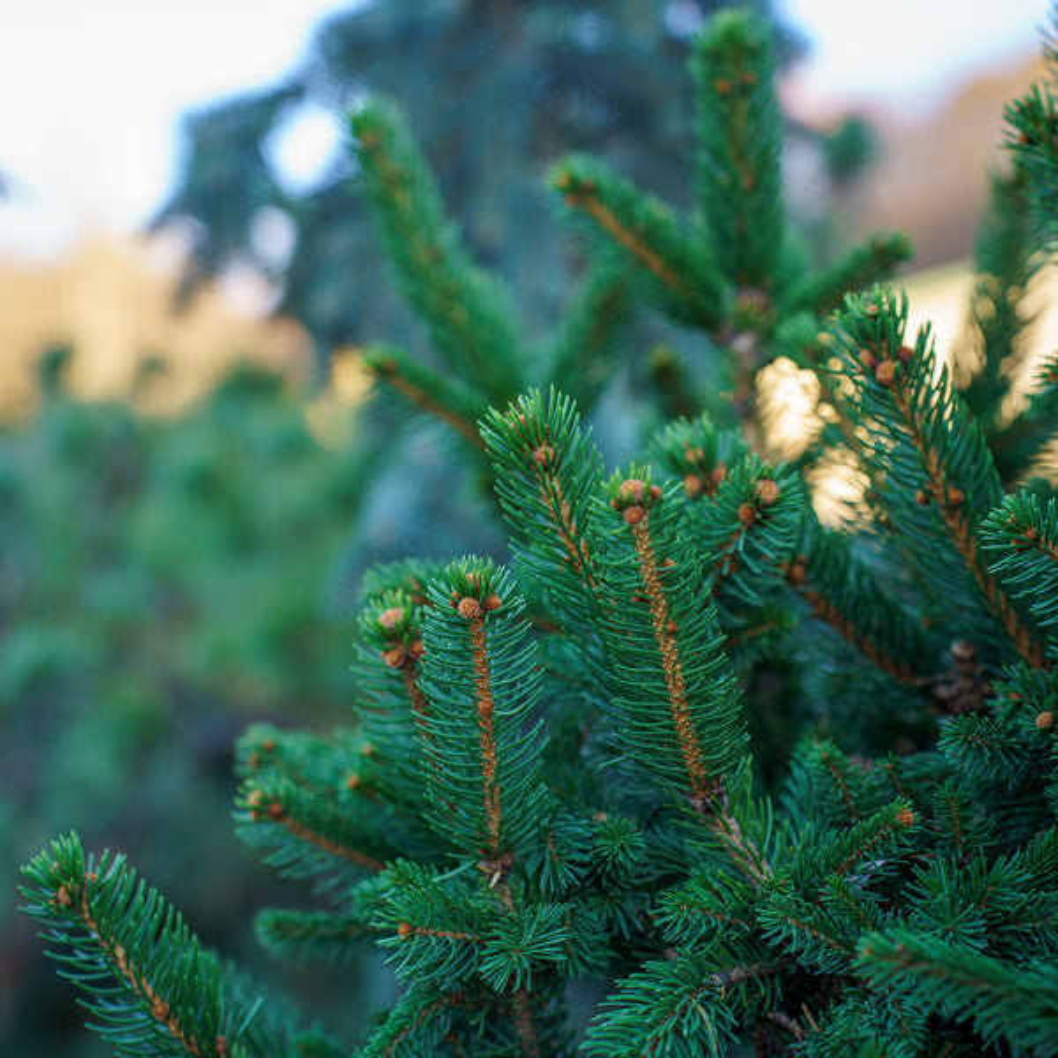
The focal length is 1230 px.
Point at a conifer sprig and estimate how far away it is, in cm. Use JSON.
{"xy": [924, 450], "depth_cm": 31.5}
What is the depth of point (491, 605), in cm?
27.3
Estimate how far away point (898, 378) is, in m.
0.302
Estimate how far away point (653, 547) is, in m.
0.274
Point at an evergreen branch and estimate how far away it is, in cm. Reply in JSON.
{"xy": [670, 665], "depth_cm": 28.4}
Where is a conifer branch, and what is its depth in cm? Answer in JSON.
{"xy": [674, 679], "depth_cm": 28.4}
